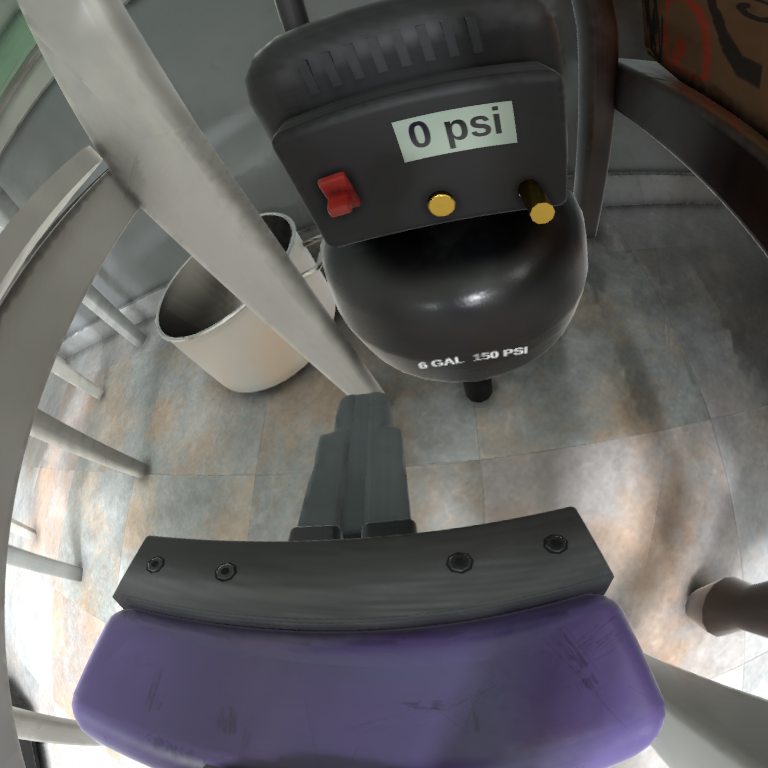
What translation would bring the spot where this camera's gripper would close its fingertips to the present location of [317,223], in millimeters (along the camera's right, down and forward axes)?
(-40, -129, 80)

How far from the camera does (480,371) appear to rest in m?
0.336

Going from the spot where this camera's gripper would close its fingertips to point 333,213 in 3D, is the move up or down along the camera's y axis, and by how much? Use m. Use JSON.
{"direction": "up", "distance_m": 0.120}

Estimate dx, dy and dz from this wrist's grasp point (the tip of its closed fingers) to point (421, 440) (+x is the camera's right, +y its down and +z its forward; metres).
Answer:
(0.052, 0.052, 0.278)

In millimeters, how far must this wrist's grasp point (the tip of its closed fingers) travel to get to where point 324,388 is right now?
372

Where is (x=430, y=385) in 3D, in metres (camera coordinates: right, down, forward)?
(0.060, 0.002, 0.465)

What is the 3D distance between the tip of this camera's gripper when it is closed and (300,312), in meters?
0.151

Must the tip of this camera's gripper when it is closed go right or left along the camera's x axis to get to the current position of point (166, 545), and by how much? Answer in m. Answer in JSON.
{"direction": "left", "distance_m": 0.041}

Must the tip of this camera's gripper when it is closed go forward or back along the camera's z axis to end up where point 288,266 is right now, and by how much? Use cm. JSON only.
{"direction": "forward", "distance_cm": 9.6}

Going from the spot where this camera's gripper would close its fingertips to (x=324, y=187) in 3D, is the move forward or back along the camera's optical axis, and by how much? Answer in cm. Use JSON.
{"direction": "forward", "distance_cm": 4.4}

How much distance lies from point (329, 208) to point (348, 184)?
20mm

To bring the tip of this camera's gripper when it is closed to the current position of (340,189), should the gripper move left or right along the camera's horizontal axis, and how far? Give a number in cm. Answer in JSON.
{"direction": "left", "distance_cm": 2.0}

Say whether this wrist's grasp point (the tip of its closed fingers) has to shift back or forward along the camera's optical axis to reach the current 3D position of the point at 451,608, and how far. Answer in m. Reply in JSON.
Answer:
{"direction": "back", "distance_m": 0.105}

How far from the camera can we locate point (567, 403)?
0.393 meters

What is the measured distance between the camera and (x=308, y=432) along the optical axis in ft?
1.597

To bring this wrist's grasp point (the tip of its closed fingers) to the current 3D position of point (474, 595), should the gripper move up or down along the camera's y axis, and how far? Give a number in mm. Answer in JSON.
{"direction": "down", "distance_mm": 17}

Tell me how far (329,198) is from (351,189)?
0.015 metres

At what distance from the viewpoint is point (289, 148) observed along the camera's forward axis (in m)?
0.180

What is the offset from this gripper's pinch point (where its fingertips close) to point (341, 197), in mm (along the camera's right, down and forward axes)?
(-19, -130, 46)

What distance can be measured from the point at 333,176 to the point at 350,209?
0.024 meters
